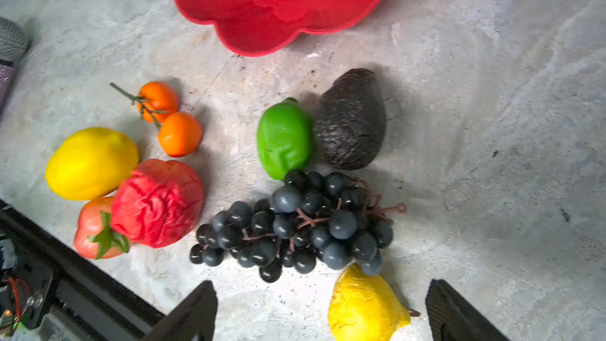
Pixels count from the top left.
Explaining to a person looking back at the camera: is the avocado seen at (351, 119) on their left or right relative to the yellow plastic lemon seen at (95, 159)? Left.
Which direction, left or right as seen in the image, should the yellow plastic lemon be nudged to get it farther from the avocado? Left.
